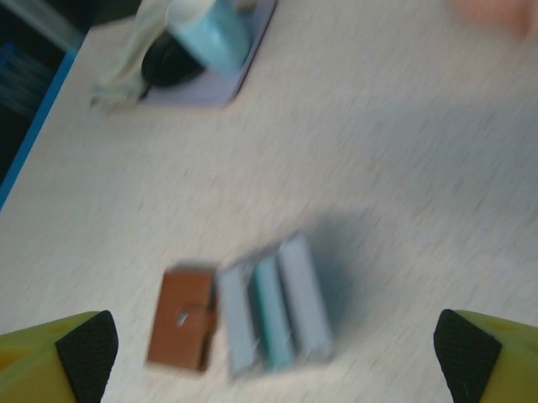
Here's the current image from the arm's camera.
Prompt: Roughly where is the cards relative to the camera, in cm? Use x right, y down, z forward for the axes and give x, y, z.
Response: (0.1, 9.2, 26.4)

